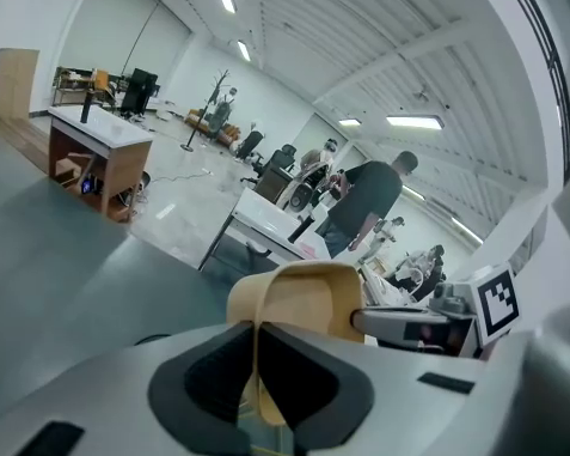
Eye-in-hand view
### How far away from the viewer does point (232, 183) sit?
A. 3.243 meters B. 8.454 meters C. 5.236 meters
A

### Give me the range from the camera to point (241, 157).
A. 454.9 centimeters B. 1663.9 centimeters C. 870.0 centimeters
A

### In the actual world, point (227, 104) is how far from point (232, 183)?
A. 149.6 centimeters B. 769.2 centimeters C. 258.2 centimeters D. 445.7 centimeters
C

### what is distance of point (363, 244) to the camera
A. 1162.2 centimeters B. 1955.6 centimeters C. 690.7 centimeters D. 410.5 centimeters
D

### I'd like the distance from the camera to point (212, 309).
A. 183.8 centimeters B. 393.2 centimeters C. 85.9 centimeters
C

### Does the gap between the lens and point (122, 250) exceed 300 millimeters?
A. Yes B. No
A

